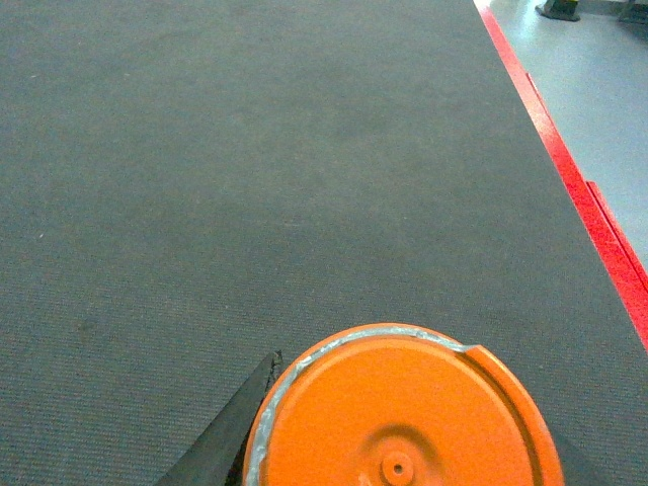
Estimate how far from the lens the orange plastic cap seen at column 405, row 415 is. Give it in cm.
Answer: 6.4
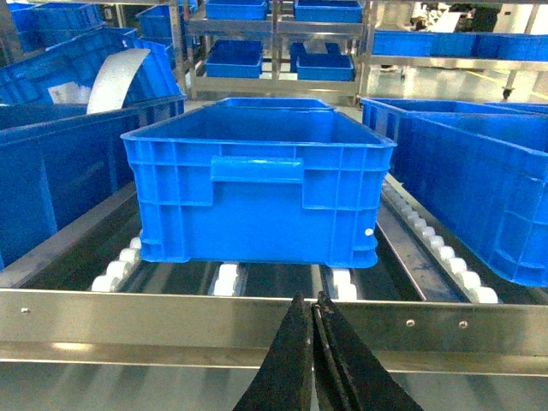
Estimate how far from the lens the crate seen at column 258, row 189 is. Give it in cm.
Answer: 40.6
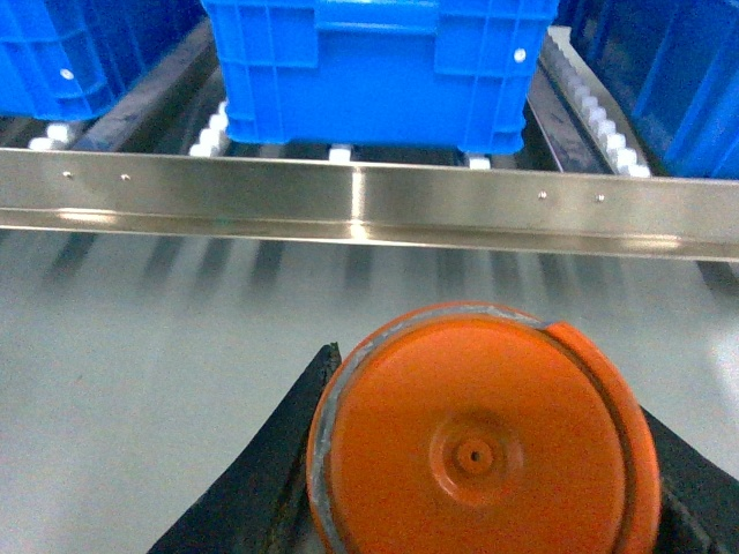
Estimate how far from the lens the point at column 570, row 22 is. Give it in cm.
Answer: 83.3
